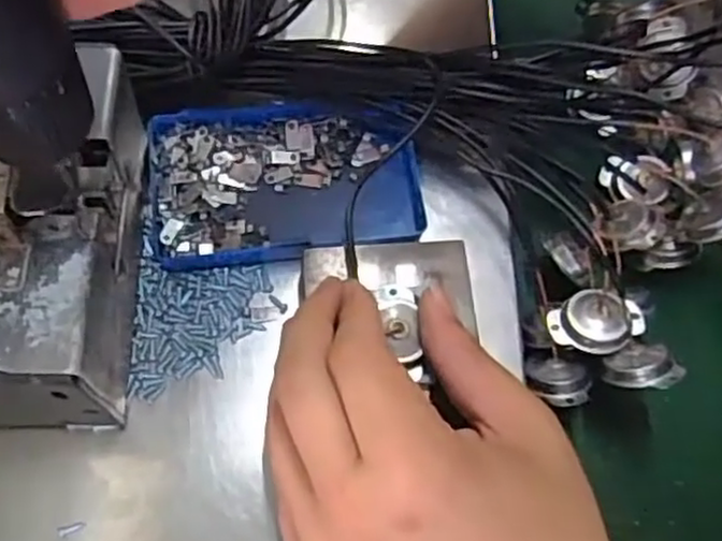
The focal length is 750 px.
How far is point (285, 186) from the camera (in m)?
0.315
